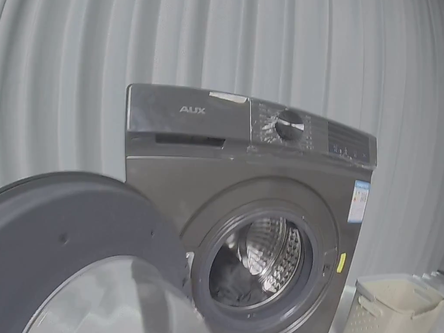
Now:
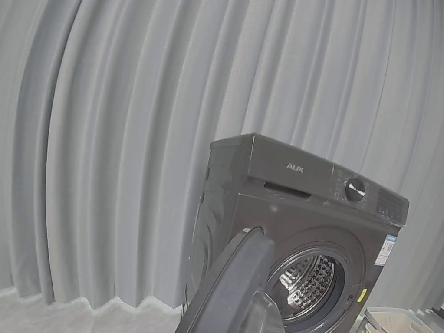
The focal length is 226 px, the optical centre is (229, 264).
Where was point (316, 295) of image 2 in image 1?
[289, 271]
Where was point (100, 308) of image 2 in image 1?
[70, 324]
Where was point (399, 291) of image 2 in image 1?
[398, 255]
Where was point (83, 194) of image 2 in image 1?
hidden
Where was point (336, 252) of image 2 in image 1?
[288, 210]
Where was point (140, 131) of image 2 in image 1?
[69, 132]
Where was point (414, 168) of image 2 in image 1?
[387, 117]
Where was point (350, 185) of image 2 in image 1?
[280, 121]
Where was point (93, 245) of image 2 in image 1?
hidden
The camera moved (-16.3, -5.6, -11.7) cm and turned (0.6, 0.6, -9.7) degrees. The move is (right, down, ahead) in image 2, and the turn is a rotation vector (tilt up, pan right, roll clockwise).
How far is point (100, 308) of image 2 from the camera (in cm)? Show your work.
Match in image 1: (70, 324)
Lens distortion: too large to triangulate
Estimated depth ≈ 104.7 cm
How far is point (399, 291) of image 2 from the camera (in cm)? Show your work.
Match in image 1: (398, 255)
Lens distortion: too large to triangulate
Estimated depth ≈ 160.9 cm
